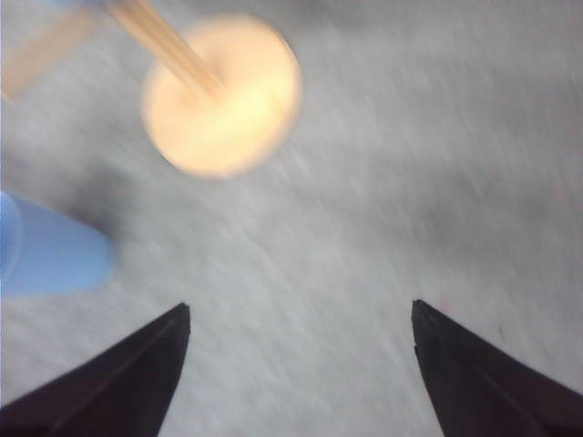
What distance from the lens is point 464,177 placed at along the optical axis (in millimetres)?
290

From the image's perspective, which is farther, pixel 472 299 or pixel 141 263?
pixel 141 263

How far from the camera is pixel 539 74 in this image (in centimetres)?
29.0

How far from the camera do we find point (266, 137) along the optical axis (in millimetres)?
340

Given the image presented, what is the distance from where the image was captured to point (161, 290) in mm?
347

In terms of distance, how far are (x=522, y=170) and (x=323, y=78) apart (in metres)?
0.168

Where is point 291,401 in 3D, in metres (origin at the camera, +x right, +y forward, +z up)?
(-0.006, 0.293, -0.131)

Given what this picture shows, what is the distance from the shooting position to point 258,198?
33.8 cm

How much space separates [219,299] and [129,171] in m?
0.157

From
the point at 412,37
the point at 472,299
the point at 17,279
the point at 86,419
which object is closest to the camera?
the point at 86,419

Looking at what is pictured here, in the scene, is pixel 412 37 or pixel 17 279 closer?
pixel 17 279

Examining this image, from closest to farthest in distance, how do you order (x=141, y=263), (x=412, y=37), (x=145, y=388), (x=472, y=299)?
1. (x=145, y=388)
2. (x=472, y=299)
3. (x=412, y=37)
4. (x=141, y=263)

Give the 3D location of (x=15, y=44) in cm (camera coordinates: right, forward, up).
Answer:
(-34.0, 49.2, 20.8)

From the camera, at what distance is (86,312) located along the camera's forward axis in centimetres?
36.6

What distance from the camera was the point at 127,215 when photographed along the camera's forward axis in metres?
0.377

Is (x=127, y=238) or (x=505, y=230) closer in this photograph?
(x=505, y=230)

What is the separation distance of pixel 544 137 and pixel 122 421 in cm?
29.5

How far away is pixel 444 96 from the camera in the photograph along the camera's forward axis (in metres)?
0.307

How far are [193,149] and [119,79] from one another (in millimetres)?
138

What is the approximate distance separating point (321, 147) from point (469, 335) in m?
0.245

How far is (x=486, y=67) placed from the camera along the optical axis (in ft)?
0.991

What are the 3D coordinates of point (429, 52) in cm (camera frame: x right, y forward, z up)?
(10.0, 31.9, 12.7)

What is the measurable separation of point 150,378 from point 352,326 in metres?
0.211
